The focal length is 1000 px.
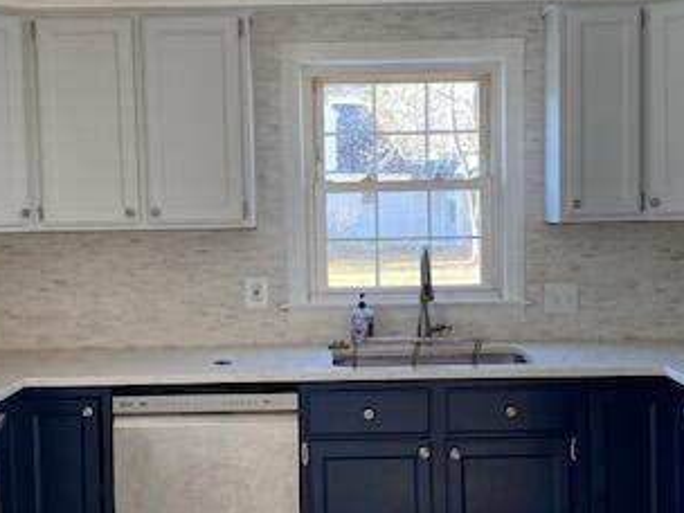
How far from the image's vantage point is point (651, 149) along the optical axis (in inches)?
139

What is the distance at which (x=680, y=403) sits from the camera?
320 centimetres

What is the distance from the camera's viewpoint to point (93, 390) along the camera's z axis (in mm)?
3275

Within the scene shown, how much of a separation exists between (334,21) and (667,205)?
1.40m

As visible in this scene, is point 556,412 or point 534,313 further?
point 534,313

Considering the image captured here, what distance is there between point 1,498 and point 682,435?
2164 millimetres

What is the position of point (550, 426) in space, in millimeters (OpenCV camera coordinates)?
(683, 558, 3298)

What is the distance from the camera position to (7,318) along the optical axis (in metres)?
3.83

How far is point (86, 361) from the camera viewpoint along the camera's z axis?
11.6ft

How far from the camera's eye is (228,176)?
3567 millimetres

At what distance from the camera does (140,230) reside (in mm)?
3712

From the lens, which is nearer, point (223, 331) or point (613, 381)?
point (613, 381)

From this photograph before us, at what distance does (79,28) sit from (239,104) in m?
0.62

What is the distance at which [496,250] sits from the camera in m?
3.91

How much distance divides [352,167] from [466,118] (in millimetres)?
486

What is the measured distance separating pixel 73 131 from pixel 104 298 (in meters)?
0.68

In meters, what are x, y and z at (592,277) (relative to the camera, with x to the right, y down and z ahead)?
(0.97, 0.08, 3.88)

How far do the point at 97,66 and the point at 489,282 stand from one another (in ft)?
5.49

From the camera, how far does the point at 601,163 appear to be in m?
3.56

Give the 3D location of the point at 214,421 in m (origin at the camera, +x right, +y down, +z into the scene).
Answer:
(-0.42, 0.54, 3.29)
